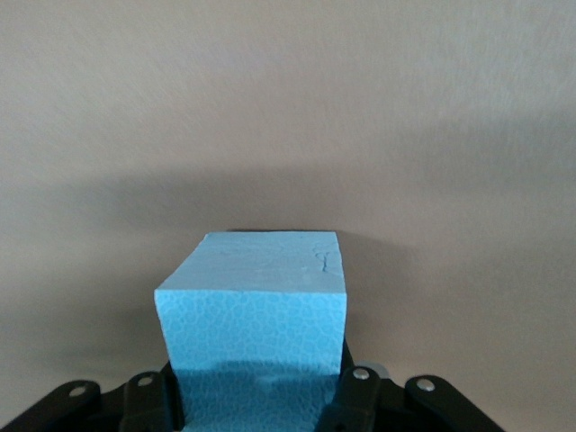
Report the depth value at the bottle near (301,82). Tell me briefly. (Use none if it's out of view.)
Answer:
none
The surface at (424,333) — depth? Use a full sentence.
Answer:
Relative to the camera, the surface at (424,333) sits at a depth of 163mm.
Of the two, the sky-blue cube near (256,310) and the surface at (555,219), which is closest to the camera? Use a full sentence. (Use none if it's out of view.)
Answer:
The nearer to the camera, of the sky-blue cube near (256,310) and the surface at (555,219), is the sky-blue cube near (256,310).
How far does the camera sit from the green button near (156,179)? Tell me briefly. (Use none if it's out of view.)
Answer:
none
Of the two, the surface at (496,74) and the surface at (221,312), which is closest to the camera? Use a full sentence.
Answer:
Of the surface at (221,312) and the surface at (496,74), the one nearer the lens is the surface at (221,312).
